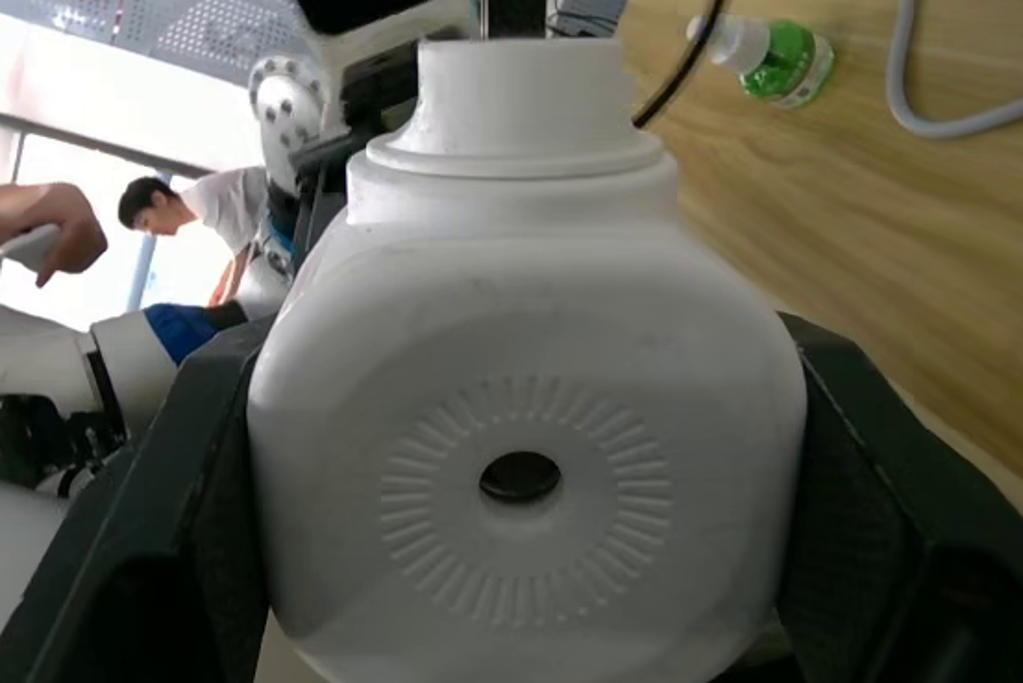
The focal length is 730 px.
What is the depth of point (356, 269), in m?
0.069
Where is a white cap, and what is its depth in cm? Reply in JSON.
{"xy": [739, 47], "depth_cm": 42.0}
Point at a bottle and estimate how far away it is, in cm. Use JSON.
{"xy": [783, 62], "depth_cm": 42.6}
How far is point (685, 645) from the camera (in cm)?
7.7
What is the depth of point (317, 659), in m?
0.078
